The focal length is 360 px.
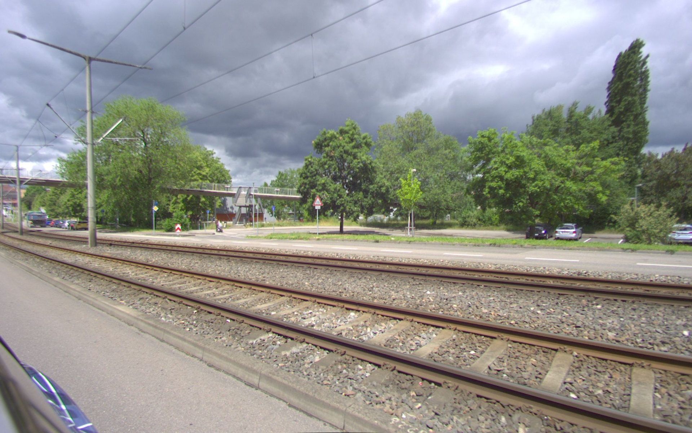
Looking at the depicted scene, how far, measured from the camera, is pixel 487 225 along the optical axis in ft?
140

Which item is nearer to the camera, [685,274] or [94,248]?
[685,274]

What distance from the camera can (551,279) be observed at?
300 inches

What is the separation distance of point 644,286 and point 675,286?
436 mm

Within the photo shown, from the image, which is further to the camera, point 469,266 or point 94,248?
point 94,248

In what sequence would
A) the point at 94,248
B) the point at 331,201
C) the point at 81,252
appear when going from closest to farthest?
the point at 81,252
the point at 94,248
the point at 331,201

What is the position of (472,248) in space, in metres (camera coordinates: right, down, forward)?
(6.14, 1.49, 16.80)

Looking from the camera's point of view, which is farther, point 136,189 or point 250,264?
point 136,189

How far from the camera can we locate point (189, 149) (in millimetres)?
51808

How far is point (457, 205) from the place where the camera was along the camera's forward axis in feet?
150

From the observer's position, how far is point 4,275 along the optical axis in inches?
402

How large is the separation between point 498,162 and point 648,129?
3582cm

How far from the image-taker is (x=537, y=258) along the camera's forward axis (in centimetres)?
1219

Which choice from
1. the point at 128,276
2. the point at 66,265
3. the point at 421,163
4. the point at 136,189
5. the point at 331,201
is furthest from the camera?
the point at 136,189

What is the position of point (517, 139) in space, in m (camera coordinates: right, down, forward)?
(10.77, -4.47, 21.92)

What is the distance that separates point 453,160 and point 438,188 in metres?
6.33

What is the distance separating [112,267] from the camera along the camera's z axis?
12.0m

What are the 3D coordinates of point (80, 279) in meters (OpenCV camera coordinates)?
(-6.64, 1.58, 9.17)

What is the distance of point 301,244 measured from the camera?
855 inches

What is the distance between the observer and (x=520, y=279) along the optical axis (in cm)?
787

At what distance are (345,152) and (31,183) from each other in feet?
146

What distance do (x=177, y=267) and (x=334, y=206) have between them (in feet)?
80.9

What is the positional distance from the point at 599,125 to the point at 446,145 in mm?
17457
